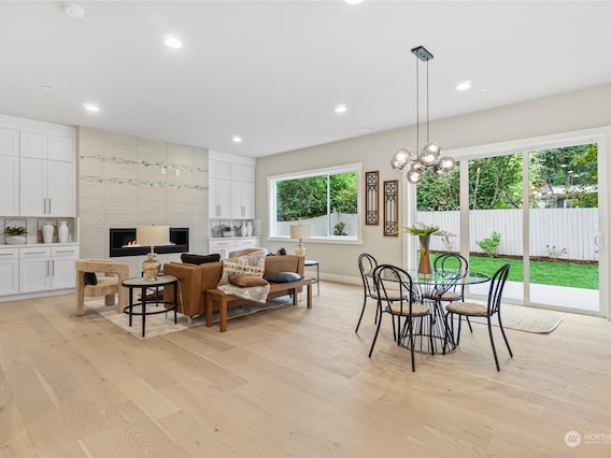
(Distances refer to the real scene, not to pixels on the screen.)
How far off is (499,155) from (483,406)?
13.5 ft

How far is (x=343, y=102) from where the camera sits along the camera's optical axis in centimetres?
479

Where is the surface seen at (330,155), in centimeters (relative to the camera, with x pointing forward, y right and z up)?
(722, 54, 160)

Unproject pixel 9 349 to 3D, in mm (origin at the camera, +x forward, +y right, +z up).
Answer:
(3171, -2876, -1173)

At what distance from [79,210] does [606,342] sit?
25.0 ft

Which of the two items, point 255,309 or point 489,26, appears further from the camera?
point 255,309

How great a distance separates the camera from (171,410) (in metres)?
2.16

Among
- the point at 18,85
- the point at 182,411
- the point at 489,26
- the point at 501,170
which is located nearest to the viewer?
the point at 182,411

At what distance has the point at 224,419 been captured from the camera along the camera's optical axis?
6.76ft

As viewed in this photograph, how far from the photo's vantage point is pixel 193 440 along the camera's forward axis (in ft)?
6.11

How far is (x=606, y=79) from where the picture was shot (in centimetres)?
406

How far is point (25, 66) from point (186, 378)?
381 cm

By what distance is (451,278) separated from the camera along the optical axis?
126 inches

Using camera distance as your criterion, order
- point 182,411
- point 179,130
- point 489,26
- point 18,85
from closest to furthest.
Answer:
point 182,411
point 489,26
point 18,85
point 179,130

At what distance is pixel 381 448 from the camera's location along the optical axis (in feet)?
5.94

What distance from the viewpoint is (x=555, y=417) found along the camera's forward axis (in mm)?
2127

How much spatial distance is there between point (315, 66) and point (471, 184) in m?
3.25

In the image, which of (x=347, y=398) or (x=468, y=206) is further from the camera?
(x=468, y=206)

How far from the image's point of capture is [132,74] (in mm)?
3829

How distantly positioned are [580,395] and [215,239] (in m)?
6.82

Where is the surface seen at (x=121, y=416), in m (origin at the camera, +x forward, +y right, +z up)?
(2.08, -1.17, -1.19)

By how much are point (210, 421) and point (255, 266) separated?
2428 mm

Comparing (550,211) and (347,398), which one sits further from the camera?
(550,211)
